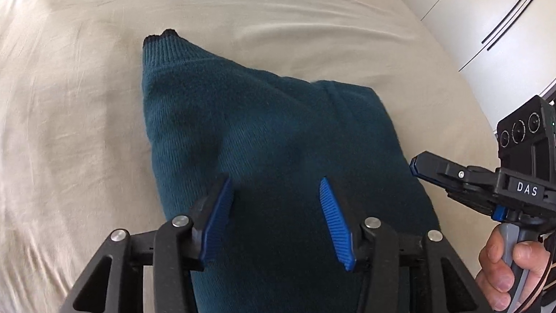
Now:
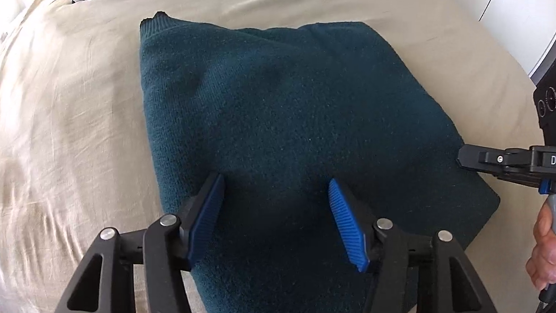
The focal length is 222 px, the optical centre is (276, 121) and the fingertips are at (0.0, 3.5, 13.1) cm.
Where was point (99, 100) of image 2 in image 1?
[87, 124]
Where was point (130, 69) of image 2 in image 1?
[127, 91]
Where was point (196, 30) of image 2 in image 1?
[214, 74]
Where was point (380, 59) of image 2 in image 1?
[382, 137]
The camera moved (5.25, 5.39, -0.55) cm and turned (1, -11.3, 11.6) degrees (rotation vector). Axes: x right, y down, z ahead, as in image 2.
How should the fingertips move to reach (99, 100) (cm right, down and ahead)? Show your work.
Same point in image 1: (87, 124)
Lens distortion: too large to triangulate
Depth by eye ~ 16.9 cm
Right of the camera ~ -17.8 cm
Down from the camera ~ -2.0 cm
From the fingertips = (right, down, depth) - fingertips = (-17.8, -2.0, 16.9) - (0.0, 3.5, 13.1) = (-17.8, -5.5, 3.8) cm
Between the fingers? no
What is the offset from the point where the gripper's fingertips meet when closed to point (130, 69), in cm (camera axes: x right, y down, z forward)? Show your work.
Same point in image 1: (127, 91)
Lens distortion: too large to triangulate
Depth by eye ~ 19.6 cm
Right of the camera ~ -15.6 cm
Down from the camera ~ -5.6 cm
From the fingertips = (right, down, depth) - fingertips = (-15.6, -5.6, 19.6) - (0.0, 3.5, 13.1) = (-15.6, -9.1, 6.5) cm
Between the fingers? no
